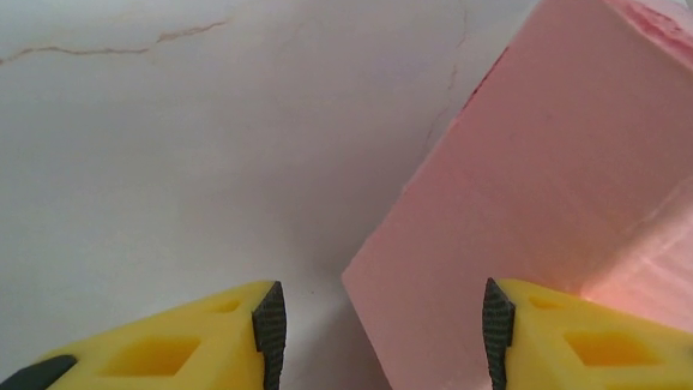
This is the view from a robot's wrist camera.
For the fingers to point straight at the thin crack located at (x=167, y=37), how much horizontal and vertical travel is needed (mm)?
left by 72 millimetres, up by 32 millimetres

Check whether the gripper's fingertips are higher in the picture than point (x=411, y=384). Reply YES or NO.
YES

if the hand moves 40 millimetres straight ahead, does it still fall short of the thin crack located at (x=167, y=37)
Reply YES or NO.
YES

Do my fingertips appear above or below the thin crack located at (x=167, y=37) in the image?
below

